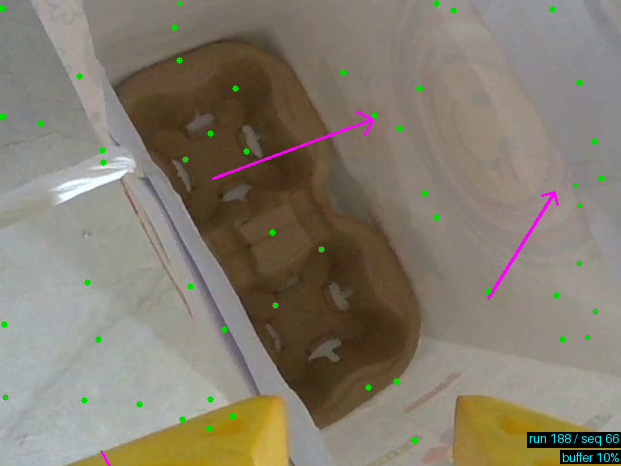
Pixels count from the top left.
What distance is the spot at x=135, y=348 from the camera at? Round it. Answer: 35 centimeters
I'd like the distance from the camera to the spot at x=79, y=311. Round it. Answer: 34 centimeters
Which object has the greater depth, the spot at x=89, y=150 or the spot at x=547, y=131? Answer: The spot at x=89, y=150
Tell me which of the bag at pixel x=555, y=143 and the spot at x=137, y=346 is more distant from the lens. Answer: The spot at x=137, y=346
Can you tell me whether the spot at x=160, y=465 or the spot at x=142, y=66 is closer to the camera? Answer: The spot at x=160, y=465
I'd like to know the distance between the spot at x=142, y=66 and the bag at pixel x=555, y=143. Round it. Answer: 23 centimeters
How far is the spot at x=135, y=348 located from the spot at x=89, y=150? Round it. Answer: 12 centimeters
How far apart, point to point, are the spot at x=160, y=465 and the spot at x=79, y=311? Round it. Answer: 29 centimeters
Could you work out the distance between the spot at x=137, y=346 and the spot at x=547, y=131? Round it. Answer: 26 centimeters
